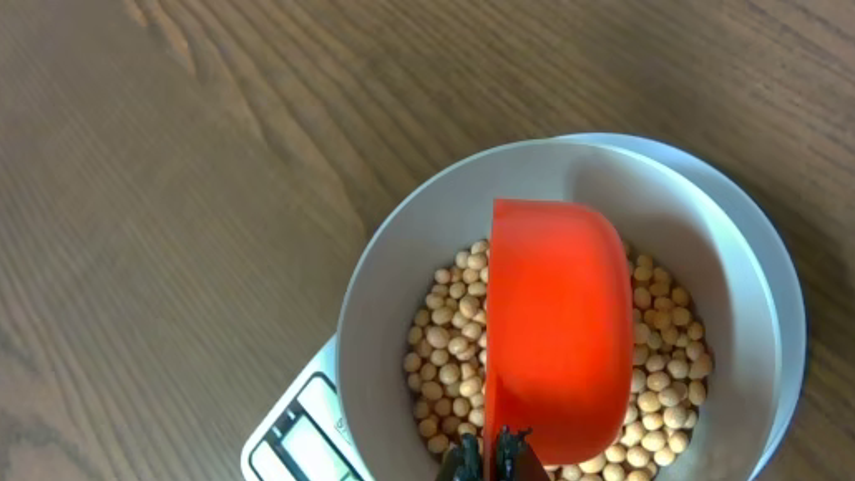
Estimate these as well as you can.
Q1. Find the depth of the scoop. No need to be exact. Reply in plain English.
A1. It's roughly 11 cm from the lens.

Q2. Need the scoop's length. No need to be exact. Reply in plain English.
A2. Somewhere around 6 cm.

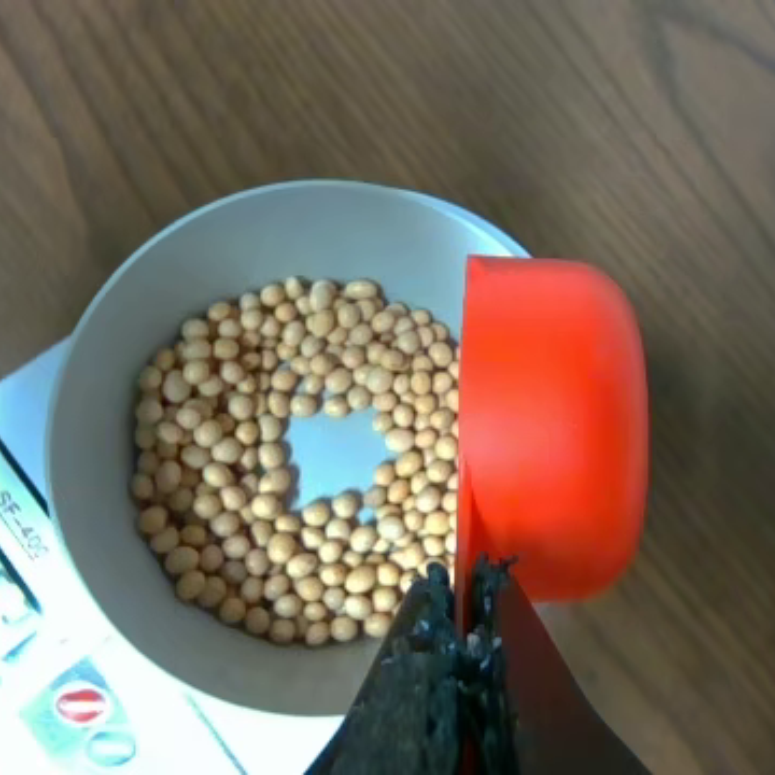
Q3. Find the depth of the scoop at (552, 367). No need to be exact. Reply in plain English.
A3. It's roughly 10 cm from the lens.

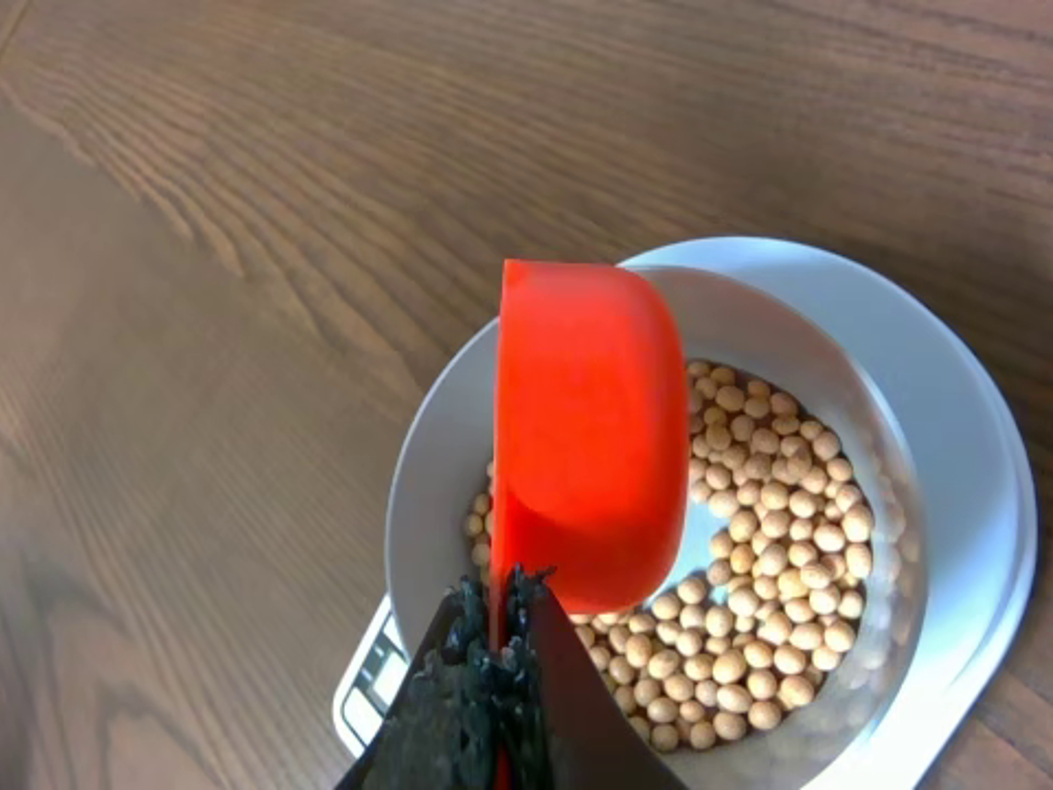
Q4. Find the depth of the bowl. No need to be exact. Reply in plain English.
A4. It's roughly 17 cm from the lens.

